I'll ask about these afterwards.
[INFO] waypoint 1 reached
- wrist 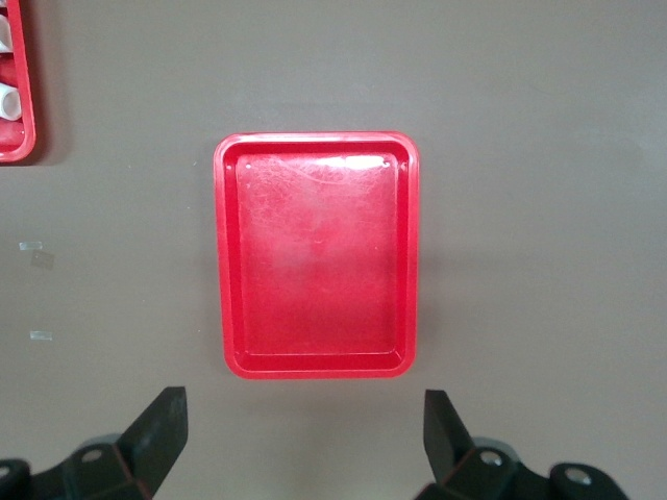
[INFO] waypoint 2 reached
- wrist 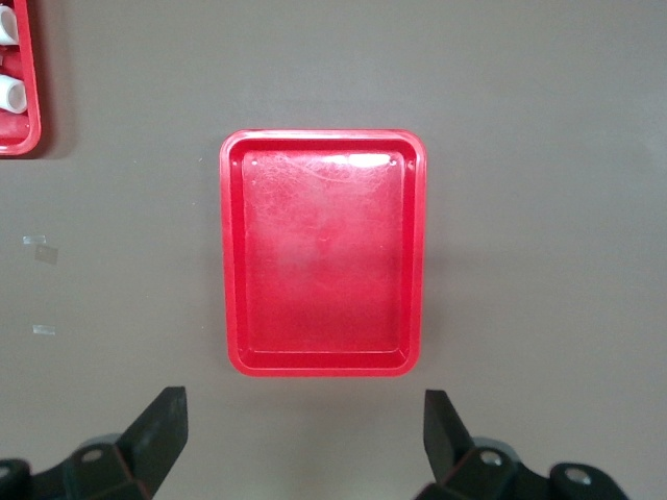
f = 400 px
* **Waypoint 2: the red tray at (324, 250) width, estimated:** 0.262 meters
